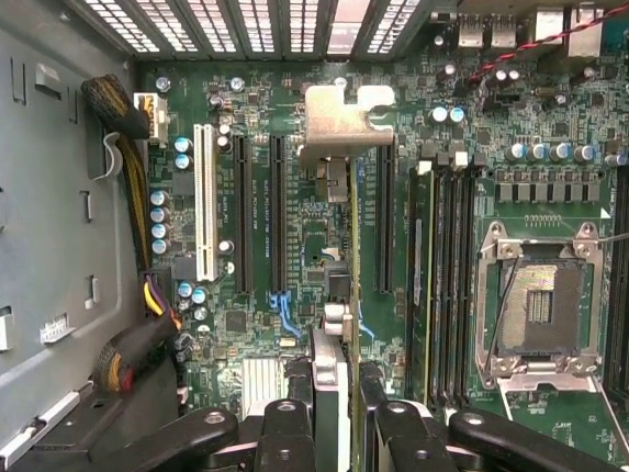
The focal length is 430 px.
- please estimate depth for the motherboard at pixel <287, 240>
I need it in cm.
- 25.3 centimetres.
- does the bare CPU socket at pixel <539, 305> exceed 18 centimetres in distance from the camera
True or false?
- True.
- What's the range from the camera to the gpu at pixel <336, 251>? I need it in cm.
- 24.7 centimetres.
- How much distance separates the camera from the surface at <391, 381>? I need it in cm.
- 26.1 centimetres.
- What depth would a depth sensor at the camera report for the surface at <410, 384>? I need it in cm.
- 26.1 centimetres.
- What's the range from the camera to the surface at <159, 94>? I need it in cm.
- 24.4 centimetres.
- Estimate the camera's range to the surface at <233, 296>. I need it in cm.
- 25.4 centimetres.
